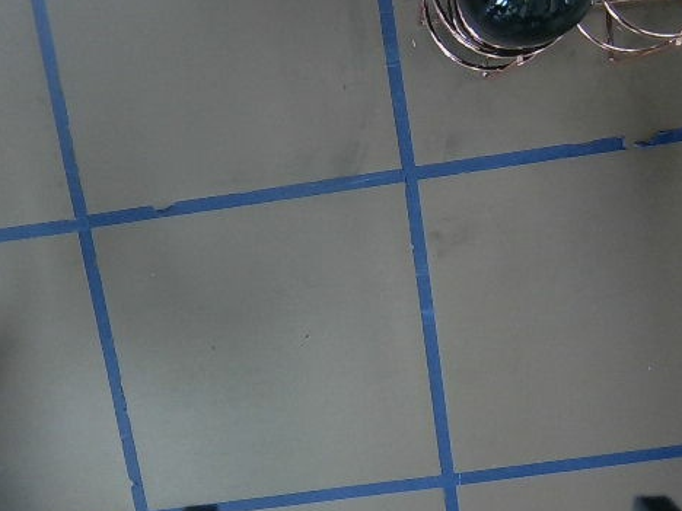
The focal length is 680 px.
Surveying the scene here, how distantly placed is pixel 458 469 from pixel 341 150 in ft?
0.857

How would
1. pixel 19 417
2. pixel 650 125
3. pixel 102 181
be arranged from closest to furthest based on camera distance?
pixel 650 125 < pixel 102 181 < pixel 19 417

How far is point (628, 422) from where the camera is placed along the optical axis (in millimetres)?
507

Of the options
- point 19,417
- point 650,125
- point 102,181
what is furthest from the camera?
point 19,417

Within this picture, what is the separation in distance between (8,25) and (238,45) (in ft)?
0.542

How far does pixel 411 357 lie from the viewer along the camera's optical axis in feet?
1.677

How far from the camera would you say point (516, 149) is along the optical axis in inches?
18.99

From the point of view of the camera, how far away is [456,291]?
0.501 m

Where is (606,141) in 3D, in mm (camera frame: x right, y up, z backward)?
(190, 81, -477)

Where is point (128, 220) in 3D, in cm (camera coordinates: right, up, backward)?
(-15.7, 2.6, -51.0)

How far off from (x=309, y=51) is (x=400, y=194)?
11.9 centimetres

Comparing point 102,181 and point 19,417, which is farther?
point 19,417

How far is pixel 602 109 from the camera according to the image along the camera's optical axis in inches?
18.66

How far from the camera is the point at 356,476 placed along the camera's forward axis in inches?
20.83

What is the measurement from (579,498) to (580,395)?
0.279 ft

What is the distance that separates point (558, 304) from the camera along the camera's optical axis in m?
0.497

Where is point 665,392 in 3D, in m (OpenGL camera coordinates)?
(0.246, -0.104, -0.502)

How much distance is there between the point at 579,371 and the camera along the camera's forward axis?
1.653ft

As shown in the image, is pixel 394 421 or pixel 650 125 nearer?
pixel 650 125

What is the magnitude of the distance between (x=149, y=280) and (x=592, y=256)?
0.330m

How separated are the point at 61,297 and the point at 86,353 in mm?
46

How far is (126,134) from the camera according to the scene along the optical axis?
19.71 inches
